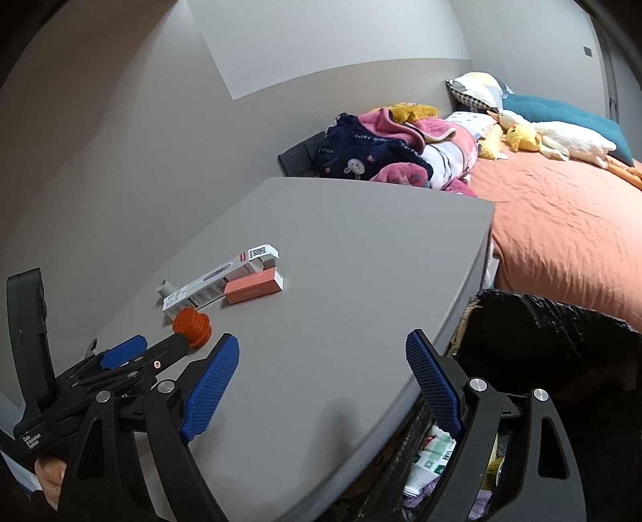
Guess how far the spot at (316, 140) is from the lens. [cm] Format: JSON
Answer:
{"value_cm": 61.3}
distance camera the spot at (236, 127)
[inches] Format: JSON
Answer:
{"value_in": 18.2}
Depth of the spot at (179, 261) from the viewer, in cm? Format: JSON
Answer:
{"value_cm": 42.1}
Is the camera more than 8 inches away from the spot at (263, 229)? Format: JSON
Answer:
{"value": true}
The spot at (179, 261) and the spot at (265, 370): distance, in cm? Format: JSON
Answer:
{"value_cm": 33.8}
